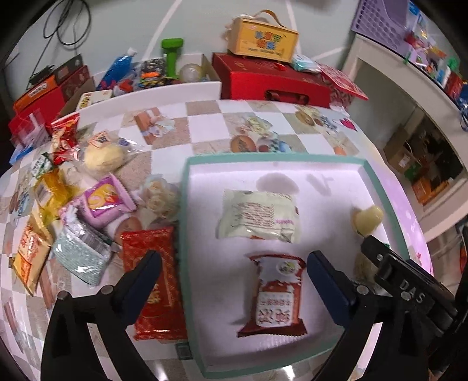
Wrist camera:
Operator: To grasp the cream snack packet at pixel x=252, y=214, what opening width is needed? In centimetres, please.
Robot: Around 5.2 centimetres, I'd say.
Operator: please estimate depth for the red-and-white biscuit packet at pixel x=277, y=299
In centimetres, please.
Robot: Estimated at 13.6 centimetres.
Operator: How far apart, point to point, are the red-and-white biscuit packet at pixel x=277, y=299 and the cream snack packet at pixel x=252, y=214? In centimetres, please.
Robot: It's about 8.8 centimetres.
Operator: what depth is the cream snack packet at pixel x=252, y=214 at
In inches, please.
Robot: About 7.3 inches from the camera.
